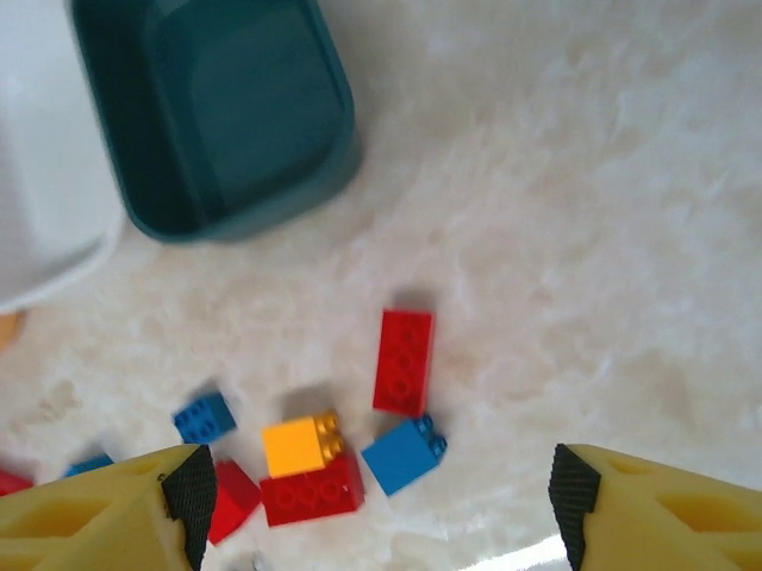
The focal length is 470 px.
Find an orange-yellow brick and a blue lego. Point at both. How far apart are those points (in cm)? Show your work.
Orange-yellow brick: pixel (303, 445), depth ≈ 29.5 cm
Blue lego: pixel (411, 451), depth ≈ 27.7 cm
Offset in the image plane ≈ 6.7 cm
Depth offset = 29.5 − 27.7 = 1.8 cm
Total distance = √(offset in the image plane² + depth offset²) = √(6.7² + 1.8²) = 6.9 cm
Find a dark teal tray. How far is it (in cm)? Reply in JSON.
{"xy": [226, 107], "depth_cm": 36.4}
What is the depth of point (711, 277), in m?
0.27
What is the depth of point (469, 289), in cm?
30.8
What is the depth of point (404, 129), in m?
0.33
